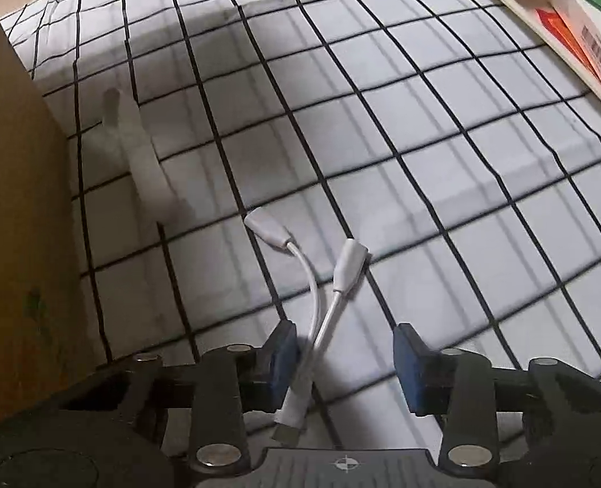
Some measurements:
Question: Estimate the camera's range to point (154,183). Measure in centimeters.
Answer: That's 20.1 cm.

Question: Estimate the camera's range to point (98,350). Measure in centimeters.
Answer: That's 17.7 cm.

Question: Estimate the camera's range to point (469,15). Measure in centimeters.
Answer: That's 25.0 cm.

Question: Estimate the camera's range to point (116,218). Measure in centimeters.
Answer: That's 20.5 cm.

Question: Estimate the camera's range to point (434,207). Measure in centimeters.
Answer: That's 19.3 cm.

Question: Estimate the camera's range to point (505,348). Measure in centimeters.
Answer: That's 16.2 cm.

